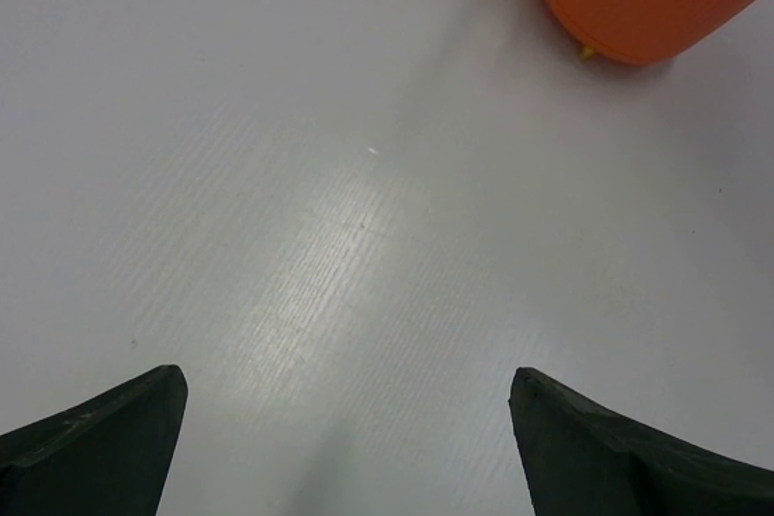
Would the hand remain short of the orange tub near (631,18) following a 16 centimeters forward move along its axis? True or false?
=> true
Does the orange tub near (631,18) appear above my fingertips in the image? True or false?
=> true
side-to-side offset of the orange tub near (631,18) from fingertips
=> 0.17 meters right
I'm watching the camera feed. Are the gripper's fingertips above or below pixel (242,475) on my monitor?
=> above
